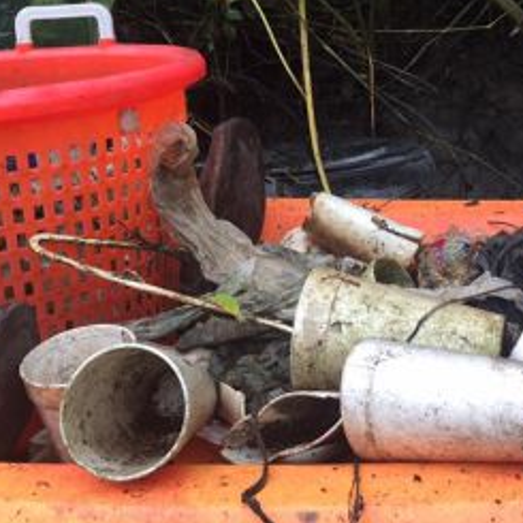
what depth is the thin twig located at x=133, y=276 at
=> 1.70 metres
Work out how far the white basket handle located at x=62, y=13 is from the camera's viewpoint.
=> 1.90 metres
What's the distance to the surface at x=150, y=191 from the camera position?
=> 1.73 metres
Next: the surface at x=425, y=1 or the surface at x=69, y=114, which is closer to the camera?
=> the surface at x=69, y=114
